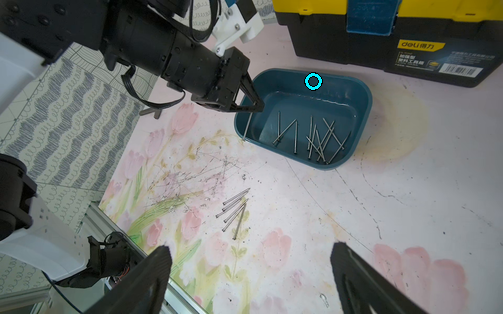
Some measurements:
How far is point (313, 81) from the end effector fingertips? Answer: 34.9 cm
